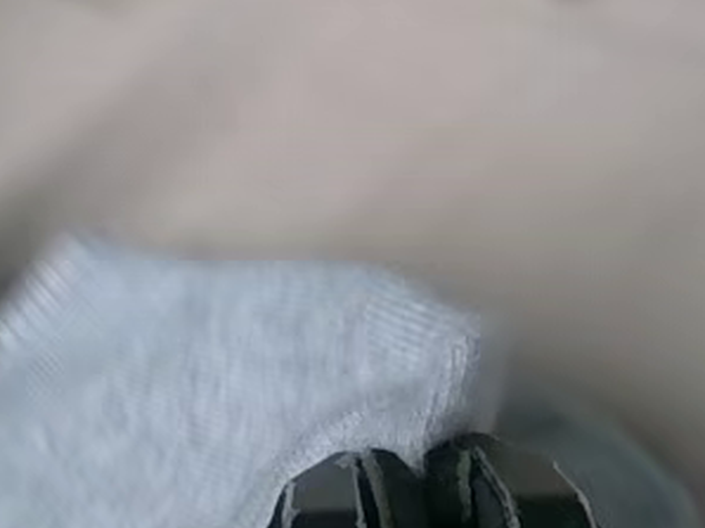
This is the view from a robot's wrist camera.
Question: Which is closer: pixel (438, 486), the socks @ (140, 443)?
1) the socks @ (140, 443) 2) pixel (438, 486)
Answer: 2

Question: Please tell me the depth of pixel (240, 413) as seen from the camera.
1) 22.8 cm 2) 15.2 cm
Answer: 2

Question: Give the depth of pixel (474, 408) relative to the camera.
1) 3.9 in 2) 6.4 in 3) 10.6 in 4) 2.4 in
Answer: 1

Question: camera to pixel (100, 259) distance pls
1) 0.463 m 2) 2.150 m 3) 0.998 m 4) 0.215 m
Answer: 4

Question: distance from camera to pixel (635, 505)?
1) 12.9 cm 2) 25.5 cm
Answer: 1

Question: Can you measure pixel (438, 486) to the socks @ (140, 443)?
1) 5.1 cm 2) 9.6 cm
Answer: 2

